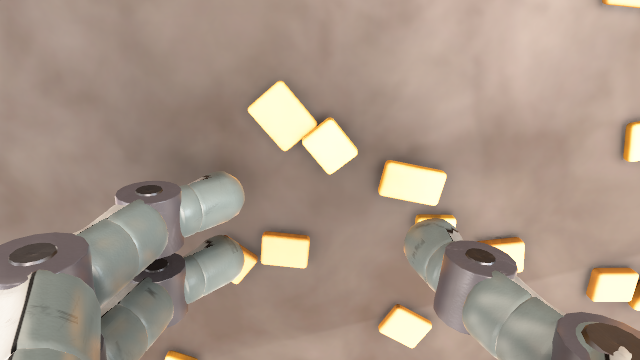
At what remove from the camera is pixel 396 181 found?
157mm

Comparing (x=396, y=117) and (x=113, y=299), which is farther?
(x=396, y=117)

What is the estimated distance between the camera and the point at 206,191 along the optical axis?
0.360ft

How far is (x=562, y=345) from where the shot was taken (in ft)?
0.242

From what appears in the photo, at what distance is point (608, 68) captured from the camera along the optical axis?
146 millimetres

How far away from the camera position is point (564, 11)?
0.139 metres

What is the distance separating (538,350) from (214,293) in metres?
0.145

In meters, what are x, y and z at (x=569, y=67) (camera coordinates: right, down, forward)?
(0.095, -0.043, 0.146)

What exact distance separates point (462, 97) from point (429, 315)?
0.345 ft

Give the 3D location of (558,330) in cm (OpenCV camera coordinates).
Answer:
(4.7, 3.0, 7.6)

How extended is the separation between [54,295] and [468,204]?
0.150 meters

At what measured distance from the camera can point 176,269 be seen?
0.357ft

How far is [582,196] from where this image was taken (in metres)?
0.164

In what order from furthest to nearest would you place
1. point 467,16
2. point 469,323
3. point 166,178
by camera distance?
point 166,178 > point 467,16 > point 469,323

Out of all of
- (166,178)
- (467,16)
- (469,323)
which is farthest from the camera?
(166,178)

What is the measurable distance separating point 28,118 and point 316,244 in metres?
0.131

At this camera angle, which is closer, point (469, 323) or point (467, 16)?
point (469, 323)

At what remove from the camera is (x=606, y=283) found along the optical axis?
17.2 centimetres

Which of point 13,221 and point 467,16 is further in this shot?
point 13,221

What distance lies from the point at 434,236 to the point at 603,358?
0.051 m

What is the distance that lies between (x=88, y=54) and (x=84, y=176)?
52 mm

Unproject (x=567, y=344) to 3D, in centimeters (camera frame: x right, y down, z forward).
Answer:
(4.7, 3.1, 7.3)

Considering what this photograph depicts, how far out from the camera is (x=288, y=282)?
0.183 meters
